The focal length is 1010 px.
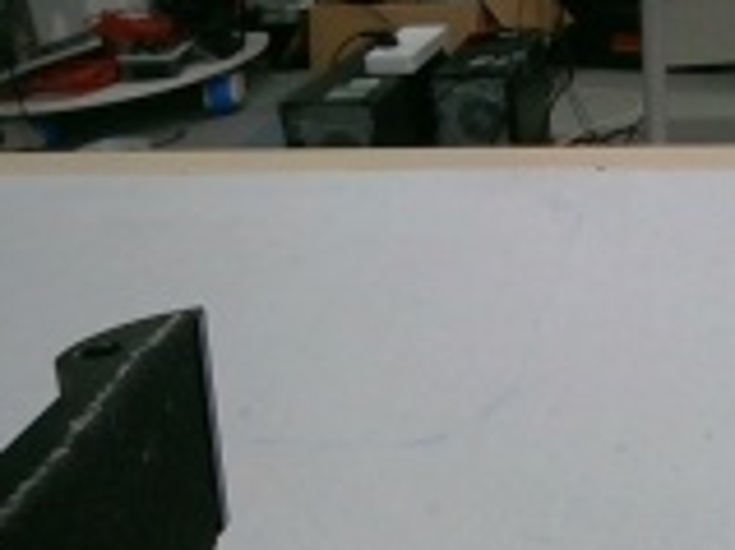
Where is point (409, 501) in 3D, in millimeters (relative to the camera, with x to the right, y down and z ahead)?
(11, 58, 257)

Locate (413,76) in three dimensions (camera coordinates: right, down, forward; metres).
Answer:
(0.085, -0.340, 1.750)

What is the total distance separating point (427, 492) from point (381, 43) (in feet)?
5.626

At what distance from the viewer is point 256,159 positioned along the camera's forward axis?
531 mm

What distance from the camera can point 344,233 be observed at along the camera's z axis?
425 mm

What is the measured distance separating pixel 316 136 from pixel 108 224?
1215 millimetres

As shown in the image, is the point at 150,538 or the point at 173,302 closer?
the point at 150,538

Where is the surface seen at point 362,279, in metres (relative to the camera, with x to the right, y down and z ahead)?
(0.000, 0.002, 0.381)

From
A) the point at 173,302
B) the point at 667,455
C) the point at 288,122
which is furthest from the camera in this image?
the point at 288,122

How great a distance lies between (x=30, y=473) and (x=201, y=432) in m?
0.027

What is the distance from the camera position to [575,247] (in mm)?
378

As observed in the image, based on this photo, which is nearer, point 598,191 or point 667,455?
point 667,455

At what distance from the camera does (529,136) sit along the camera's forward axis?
75.13 inches

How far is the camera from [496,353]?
1.039ft

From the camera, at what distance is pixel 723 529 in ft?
0.742

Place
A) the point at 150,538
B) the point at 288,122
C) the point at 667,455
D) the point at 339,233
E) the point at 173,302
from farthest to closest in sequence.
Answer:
the point at 288,122
the point at 339,233
the point at 173,302
the point at 667,455
the point at 150,538

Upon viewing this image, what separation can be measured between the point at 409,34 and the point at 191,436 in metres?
1.864

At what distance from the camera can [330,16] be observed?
2755 millimetres

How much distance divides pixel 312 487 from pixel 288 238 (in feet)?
0.568

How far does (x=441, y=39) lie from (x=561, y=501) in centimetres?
170.4

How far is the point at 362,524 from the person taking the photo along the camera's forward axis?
9.89 inches

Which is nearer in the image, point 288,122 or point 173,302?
point 173,302

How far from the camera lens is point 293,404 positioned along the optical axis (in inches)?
12.13
